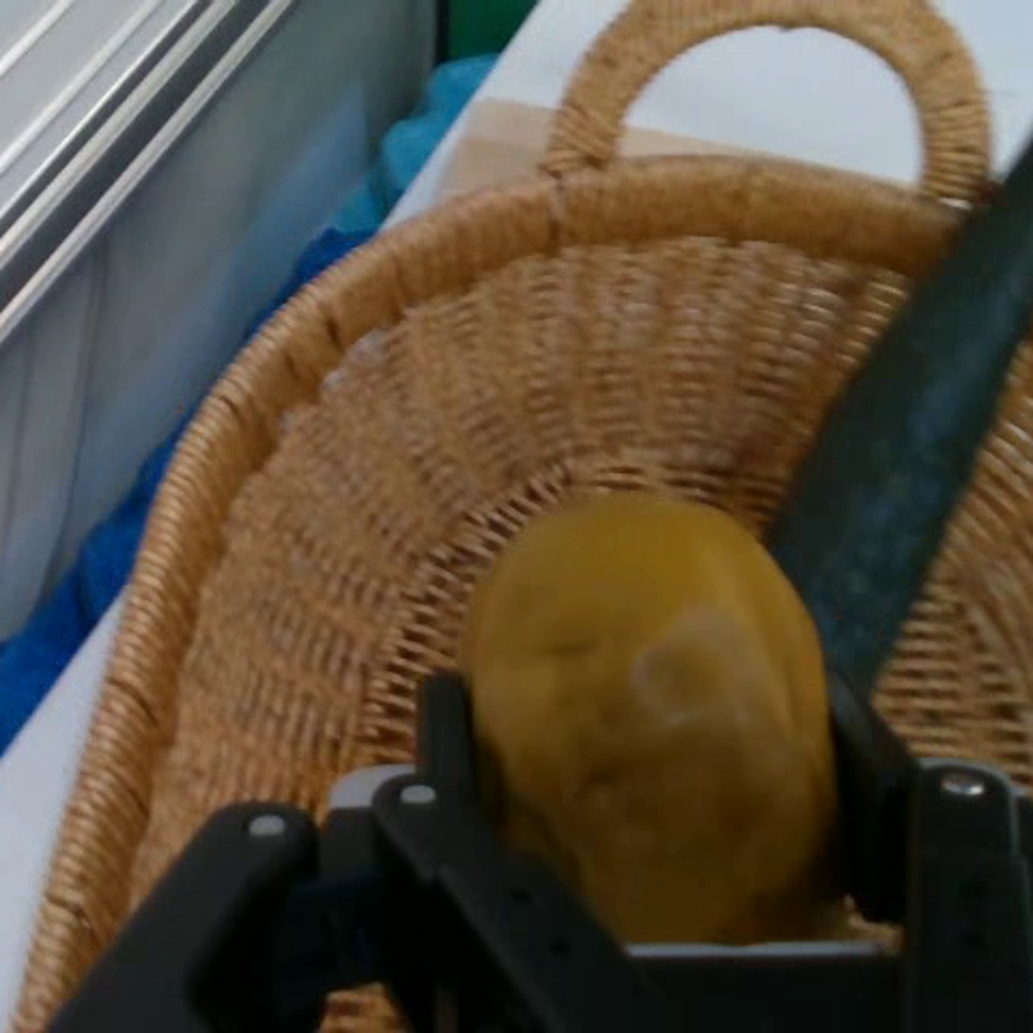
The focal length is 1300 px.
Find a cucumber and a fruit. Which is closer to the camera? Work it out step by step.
Cucumber: at (926, 433), depth ≈ 29.1 cm
Fruit: at (653, 722), depth ≈ 14.8 cm
Comparison: 14.8 < 29.1
Closer: fruit
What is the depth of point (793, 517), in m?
0.297
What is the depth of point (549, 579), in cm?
16.4
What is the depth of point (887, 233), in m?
0.331
